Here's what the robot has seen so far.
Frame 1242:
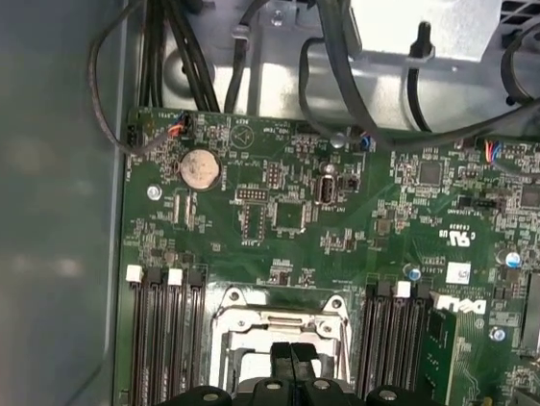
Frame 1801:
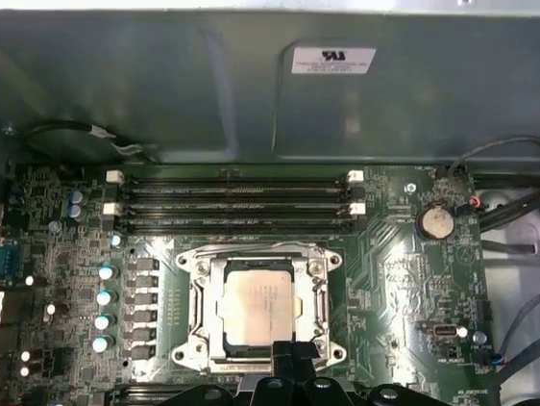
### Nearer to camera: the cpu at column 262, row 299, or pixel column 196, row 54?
Pixel column 196, row 54

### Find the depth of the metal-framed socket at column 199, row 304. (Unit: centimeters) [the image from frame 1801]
22.8 cm

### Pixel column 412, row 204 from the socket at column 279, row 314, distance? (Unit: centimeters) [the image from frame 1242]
9.4 cm

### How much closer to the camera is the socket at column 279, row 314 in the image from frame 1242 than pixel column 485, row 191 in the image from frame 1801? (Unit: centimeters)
7.1 cm

